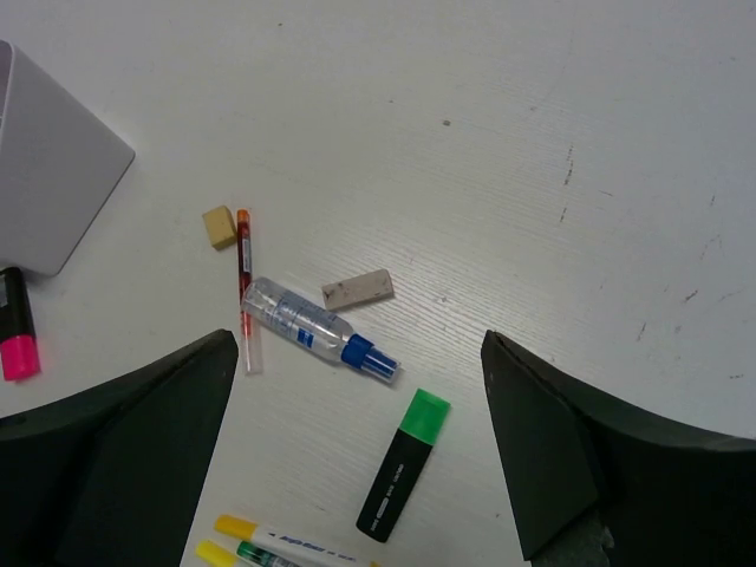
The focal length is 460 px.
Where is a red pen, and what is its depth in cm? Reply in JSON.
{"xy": [251, 336], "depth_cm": 37.1}
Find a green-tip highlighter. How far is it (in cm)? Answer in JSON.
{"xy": [418, 431], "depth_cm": 32.1}
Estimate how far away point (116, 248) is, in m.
0.421
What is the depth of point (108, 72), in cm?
48.2
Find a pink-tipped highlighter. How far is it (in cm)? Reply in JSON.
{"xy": [19, 354], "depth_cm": 39.1}
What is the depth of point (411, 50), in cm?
42.7
